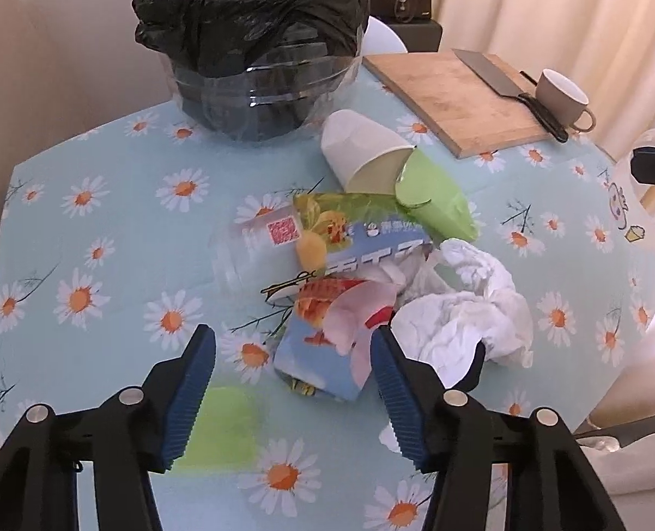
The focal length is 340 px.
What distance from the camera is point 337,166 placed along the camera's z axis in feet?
1.032

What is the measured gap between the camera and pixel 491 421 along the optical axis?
2.71 inches

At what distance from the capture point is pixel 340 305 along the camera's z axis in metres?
0.232

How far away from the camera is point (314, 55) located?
261 millimetres

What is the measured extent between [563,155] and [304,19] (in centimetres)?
46.4

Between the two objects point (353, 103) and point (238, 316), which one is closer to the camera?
point (238, 316)

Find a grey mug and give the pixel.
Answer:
(564, 102)

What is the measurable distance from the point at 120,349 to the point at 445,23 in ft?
4.326

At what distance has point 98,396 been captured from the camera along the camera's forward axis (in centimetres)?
21.5

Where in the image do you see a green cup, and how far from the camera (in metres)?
(438, 194), 0.283 metres

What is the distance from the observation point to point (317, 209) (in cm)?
28.9

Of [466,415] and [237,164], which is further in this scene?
[237,164]

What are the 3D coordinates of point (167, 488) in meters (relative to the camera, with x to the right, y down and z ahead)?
(-0.114, 0.172, 0.190)

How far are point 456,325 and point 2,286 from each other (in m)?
0.440

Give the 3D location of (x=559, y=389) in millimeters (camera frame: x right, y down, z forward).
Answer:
(230, 122, 255)

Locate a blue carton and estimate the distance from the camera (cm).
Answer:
(324, 357), 22.4 cm

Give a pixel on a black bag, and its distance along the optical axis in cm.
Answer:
(253,42), 22.4 cm

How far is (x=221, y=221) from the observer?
1.013 ft

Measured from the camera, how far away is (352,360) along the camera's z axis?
0.220m

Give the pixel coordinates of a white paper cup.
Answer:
(362,156)

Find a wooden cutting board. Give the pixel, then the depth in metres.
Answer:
[455,96], 0.436 metres

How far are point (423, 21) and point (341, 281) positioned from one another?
1.121 m
